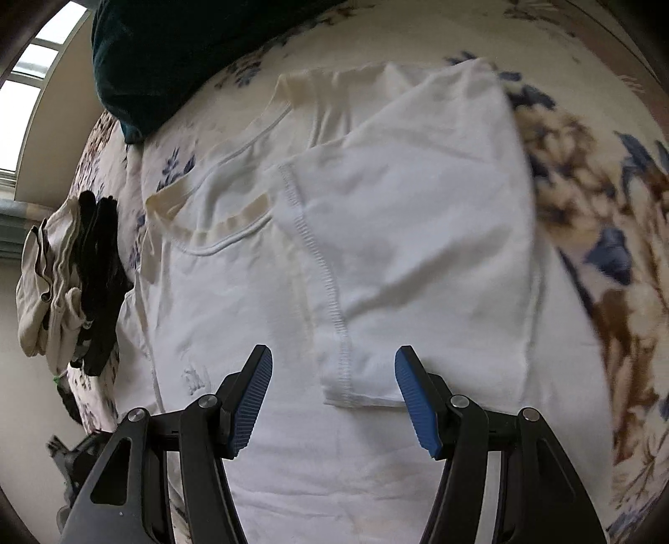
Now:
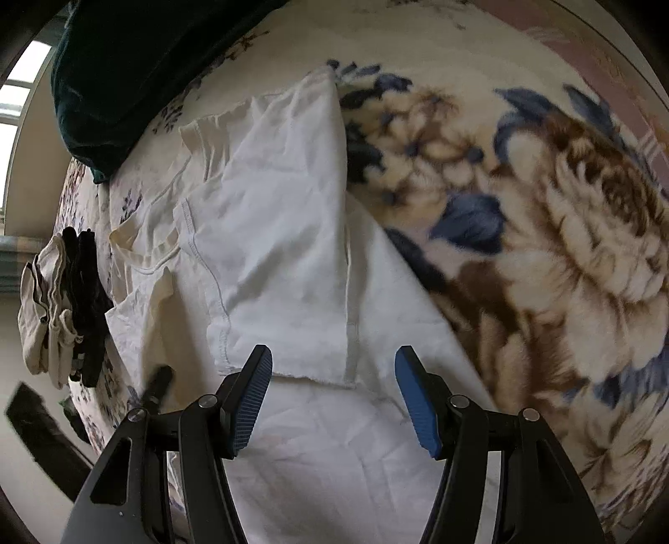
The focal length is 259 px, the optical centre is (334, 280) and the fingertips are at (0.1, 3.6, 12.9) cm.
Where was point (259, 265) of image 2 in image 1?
[422, 264]
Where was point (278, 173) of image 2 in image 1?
[445, 156]
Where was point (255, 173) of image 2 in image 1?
[405, 148]
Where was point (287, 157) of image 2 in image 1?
[460, 140]
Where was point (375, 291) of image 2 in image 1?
[550, 313]
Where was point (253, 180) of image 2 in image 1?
[402, 157]
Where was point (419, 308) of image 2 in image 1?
[584, 332]
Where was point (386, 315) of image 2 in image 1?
[558, 338]
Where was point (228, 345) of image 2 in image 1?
[353, 366]
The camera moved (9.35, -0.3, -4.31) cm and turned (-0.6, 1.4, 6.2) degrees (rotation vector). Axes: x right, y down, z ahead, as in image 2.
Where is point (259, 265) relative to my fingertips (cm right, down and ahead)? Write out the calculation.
Same point in image 1: (422, 264)
Lens distortion: small
With the camera's turn undone = (422, 264) rotated by (0.6, -1.4, -6.2) degrees = (413, 252)
Parallax in x = 413 - 259 = 154 px
Pixels from centre = 413 - 334 = 79 px
Depth = (focal length × move right - pixels from centre × move ahead) / parallax = (259 × 9.35 - 79 × (-4.31)) / 154 = (2421.65 - (-340.49)) / 154 = 2762.14 / 154 = 17.9 cm
Right of the camera ≈ -5.4 cm
Down from the camera ≈ -1.1 cm
From the fingertips = (right, down, depth) - fingertips = (-5.4, -1.1, 17.9) - (0.1, 3.6, 12.9) = (-5.5, -4.7, 5.0) cm
Between the fingers? no
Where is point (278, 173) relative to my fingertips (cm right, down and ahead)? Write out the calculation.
Same point in image 1: (445, 156)
Lens distortion: too large to triangulate
Depth ≈ 16.9 cm
Right of the camera ≈ -4.0 cm
Down from the camera ≈ -7.6 cm
From the fingertips = (right, down, depth) - fingertips = (-4.0, -7.6, 16.9) - (0.1, 3.6, 12.9) = (-4.1, -11.2, 4.0) cm
Between the fingers? no
